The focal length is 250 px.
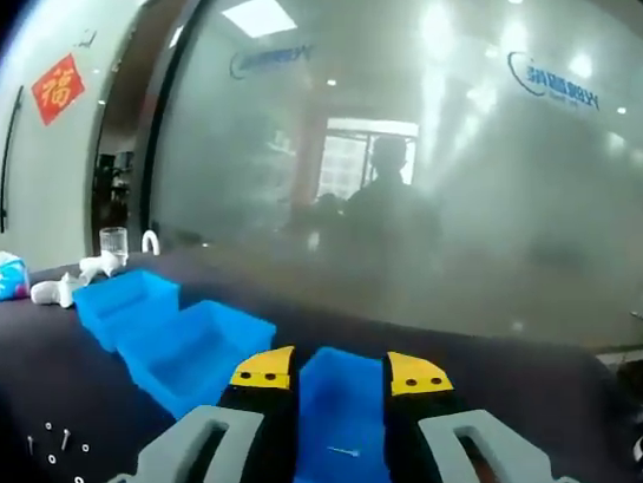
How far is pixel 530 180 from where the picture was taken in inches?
12.35

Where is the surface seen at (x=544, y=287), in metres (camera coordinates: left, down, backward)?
(-0.411, 0.091, -0.324)

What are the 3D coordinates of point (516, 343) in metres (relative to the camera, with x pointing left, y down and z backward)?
(-0.354, 0.195, -0.333)

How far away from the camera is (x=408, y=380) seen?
0.08 m

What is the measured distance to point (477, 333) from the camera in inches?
15.28

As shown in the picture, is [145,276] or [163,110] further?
[163,110]

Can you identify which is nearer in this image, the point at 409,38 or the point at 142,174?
the point at 409,38

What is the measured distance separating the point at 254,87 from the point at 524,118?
0.57m

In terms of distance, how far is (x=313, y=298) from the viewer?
502 mm

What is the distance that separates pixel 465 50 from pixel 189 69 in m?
0.76

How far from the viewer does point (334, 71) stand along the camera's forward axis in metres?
0.41

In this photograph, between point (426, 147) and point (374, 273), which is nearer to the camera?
point (426, 147)

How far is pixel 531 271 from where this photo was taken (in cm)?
33.3

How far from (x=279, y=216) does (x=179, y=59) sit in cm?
67.9

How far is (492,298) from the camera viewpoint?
0.37 meters

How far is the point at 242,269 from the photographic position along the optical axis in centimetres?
56.3

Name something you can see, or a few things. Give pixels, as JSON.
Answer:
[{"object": "frosted glass wall", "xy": [451, 180]}]

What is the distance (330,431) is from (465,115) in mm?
490
